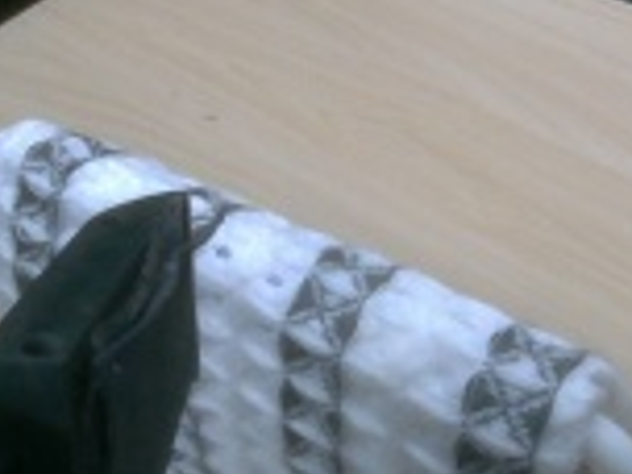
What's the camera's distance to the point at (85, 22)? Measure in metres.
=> 0.574 m.
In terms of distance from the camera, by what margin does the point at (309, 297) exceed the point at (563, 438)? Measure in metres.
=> 0.023 m.
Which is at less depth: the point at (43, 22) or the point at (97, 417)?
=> The point at (97, 417).
